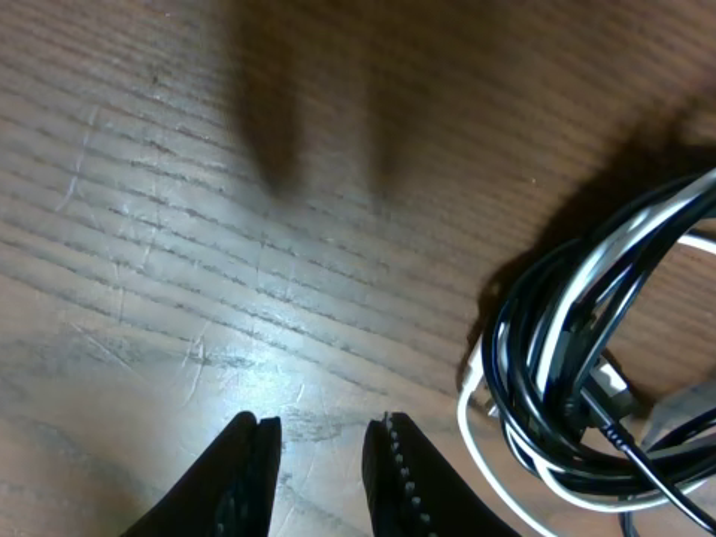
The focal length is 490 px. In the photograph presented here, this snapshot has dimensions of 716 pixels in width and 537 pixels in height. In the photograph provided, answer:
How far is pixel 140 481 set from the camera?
16.3 cm

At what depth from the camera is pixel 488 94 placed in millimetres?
124

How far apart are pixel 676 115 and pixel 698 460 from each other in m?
0.12

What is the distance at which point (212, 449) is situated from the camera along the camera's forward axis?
0.07 metres

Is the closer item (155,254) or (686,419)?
(155,254)

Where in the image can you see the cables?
[531, 390]

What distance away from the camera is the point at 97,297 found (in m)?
0.13

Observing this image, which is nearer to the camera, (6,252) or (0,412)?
(6,252)

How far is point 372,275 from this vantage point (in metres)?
0.14

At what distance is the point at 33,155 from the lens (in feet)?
0.38

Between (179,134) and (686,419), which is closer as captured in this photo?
(179,134)

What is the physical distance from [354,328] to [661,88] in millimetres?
104

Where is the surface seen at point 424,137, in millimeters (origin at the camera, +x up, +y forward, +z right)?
(34, 127, 17)

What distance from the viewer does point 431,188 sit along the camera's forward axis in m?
0.13

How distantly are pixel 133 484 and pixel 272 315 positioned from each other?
3.31 inches

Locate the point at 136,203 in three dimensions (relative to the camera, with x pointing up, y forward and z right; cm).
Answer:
(1.7, 12.4, -5.8)

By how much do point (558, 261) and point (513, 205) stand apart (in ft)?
0.07

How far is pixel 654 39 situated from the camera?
0.12 m
